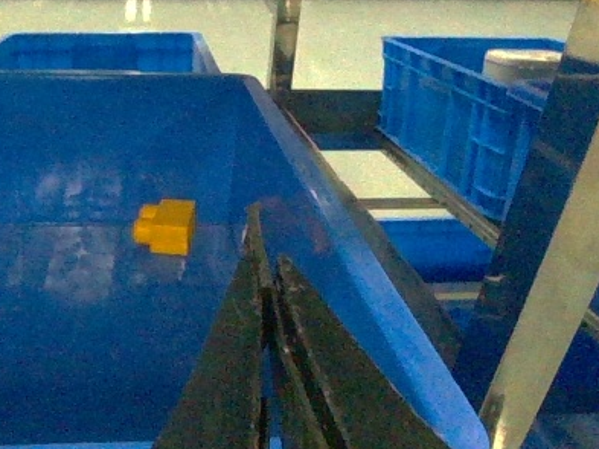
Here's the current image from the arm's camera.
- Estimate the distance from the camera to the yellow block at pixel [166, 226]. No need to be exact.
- Seen from the camera, the yellow block at pixel [166, 226] lies at a depth of 24 inches.
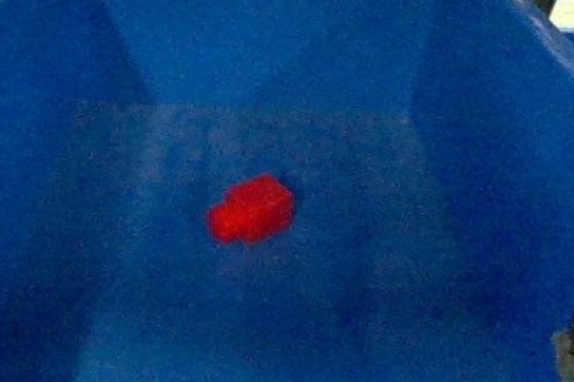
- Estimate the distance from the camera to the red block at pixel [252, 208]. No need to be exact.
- Seen from the camera, the red block at pixel [252, 208] lies at a depth of 19 inches.
